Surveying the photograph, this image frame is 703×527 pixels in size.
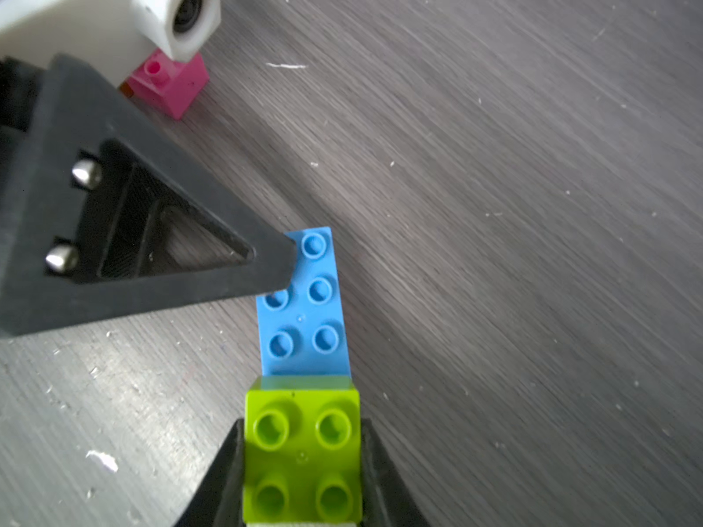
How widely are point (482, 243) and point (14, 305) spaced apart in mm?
177

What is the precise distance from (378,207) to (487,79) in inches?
3.85

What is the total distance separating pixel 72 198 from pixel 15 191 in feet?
0.034

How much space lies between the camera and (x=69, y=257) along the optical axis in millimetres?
66

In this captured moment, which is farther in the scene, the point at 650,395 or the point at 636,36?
the point at 636,36

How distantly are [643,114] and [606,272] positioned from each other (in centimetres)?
9.0

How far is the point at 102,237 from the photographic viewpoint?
0.257 feet

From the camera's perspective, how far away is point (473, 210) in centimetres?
16.5

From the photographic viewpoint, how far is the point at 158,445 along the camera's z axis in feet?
0.407

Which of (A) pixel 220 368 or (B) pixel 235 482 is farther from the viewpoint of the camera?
(A) pixel 220 368

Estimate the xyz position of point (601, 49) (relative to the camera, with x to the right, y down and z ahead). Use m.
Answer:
(0.143, -0.116, 0.194)

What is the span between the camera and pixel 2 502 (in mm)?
111

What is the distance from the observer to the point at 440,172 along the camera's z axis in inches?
6.56

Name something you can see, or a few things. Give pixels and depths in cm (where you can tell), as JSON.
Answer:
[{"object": "pink brick", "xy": [172, 88], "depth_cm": 14.0}, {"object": "lime-green brick", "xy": [302, 455], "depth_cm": 7.7}, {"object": "orange brick", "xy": [126, 89]}, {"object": "blue brick", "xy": [306, 319], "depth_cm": 10.3}]

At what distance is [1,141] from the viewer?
2.31 inches

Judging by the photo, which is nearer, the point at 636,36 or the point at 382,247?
the point at 382,247

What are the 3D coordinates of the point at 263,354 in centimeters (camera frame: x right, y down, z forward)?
(-3.1, 3.0, 9.9)

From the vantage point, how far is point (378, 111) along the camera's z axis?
0.170 meters
